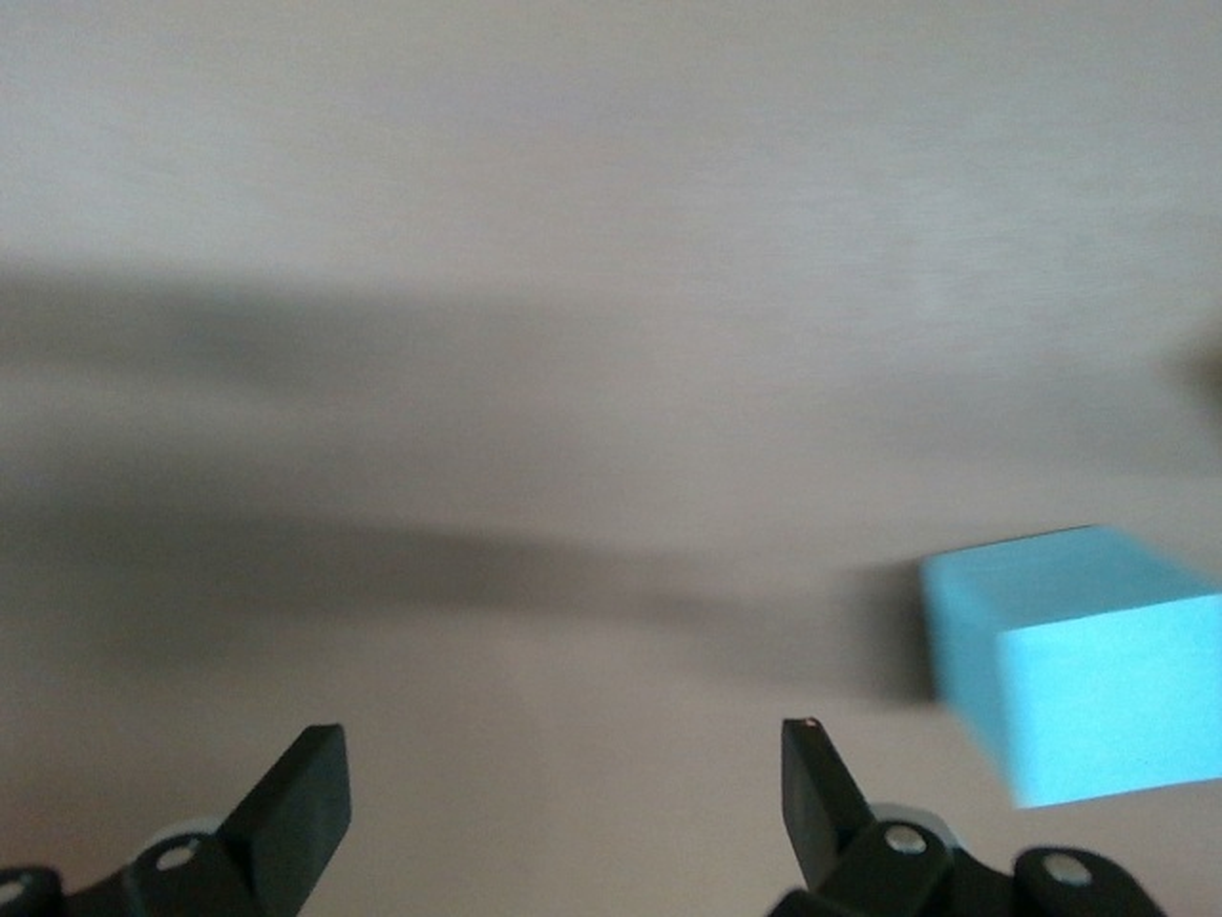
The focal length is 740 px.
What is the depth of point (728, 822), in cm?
28.7
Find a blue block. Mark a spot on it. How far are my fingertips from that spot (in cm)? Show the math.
Where the fingertips would meet: at (567, 730), depth ≈ 16.4 cm
Blue block: at (1075, 640), depth ≈ 20.6 cm
Ahead = object depth − fingertip depth = 20.6 − 16.4 = 4.2 cm
Right of the fingertips ≈ 14.0 cm
Down from the fingertips ≈ -0.9 cm
Straight-line distance = √(ahead² + right² + down²) = √(4.2² + 14.0² + (-0.9)²) = 14.6 cm
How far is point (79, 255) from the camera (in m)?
0.241
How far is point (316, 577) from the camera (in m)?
0.267
